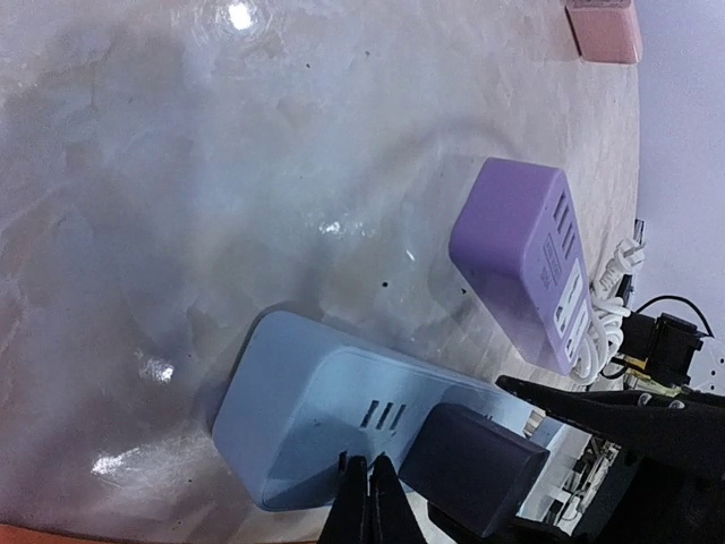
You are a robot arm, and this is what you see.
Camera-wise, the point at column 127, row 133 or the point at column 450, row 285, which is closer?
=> the point at column 127, row 133
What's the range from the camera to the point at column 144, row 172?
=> about 0.069 m
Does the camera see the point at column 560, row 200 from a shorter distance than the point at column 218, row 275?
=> no
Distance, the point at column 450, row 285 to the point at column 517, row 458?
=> about 0.077 m
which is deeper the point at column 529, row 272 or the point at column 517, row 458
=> the point at column 529, row 272
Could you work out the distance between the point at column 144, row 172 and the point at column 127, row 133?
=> about 0.009 m
